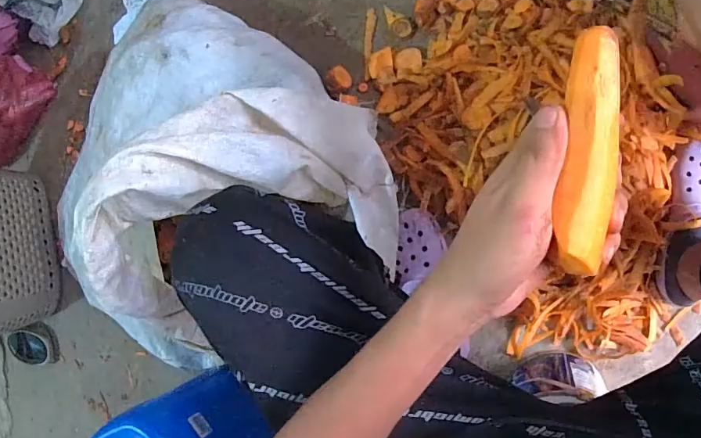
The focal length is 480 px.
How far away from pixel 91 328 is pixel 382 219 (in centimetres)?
81.9

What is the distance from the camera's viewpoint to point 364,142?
58.0 centimetres

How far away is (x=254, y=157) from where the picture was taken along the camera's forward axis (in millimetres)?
513

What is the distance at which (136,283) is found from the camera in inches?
22.12

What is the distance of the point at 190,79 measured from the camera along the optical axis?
717mm

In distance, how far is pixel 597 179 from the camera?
8.54 inches

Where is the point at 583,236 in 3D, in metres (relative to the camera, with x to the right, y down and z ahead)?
(0.116, 0.008, 0.222)

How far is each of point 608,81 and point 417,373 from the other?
0.197 metres

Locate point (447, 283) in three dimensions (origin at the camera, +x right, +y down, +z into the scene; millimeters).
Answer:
(51, 34, 252)

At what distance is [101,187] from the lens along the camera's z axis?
448mm

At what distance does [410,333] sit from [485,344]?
470mm

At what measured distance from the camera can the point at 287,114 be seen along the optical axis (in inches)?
20.90

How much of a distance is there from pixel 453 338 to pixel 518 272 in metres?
0.061

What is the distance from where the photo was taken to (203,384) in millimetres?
599

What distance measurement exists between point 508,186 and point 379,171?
1.222 feet

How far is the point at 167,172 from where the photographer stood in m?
0.487

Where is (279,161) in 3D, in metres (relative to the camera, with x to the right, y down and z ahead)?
(-0.079, -0.063, 0.523)

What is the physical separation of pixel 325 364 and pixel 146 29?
2.436ft
